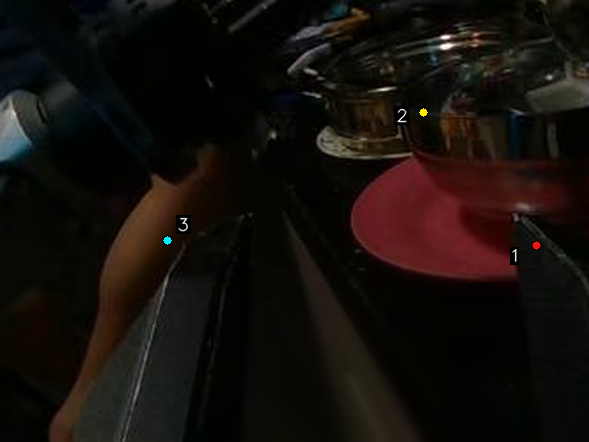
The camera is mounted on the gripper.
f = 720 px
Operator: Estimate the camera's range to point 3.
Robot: 88.3 centimetres
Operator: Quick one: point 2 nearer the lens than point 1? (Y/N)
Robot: N
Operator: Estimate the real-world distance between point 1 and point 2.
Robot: 22.8 centimetres
